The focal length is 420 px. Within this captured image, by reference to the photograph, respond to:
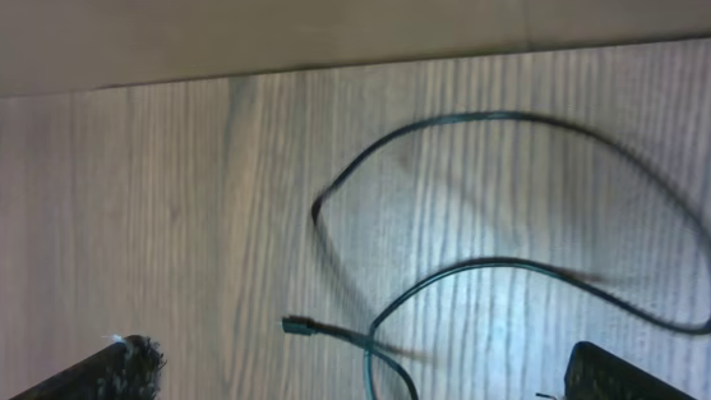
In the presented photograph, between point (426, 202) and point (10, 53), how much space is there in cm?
30.6

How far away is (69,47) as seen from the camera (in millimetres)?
276

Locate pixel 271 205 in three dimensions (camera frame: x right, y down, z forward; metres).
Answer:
(-0.065, 0.004, 0.326)

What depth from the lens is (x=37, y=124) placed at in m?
0.454

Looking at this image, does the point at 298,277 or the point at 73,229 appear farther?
the point at 73,229

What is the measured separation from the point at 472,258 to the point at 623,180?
0.313 feet

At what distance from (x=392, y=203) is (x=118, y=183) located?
280 millimetres

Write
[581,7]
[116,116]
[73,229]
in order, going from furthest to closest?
[73,229], [116,116], [581,7]

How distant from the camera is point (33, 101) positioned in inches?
17.93

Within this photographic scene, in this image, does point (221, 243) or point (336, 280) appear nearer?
point (336, 280)

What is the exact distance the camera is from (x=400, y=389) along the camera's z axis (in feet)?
0.933

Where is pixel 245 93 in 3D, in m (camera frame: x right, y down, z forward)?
(-0.087, -0.084, 0.333)

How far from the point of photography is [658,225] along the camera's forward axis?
8.57 inches

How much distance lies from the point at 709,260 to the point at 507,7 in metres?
0.168

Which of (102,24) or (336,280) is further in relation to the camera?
(336,280)

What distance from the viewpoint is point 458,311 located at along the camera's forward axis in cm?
26.5

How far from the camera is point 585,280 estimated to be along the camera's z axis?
0.766 ft

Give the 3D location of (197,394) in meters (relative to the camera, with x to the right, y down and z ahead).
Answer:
(-0.140, 0.172, 0.367)

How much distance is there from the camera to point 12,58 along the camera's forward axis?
30.8 cm

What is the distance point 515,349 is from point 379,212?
0.123 metres

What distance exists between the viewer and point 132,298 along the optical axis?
39.9cm

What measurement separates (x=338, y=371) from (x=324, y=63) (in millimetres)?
222

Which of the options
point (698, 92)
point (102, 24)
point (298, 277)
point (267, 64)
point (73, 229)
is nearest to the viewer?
point (698, 92)
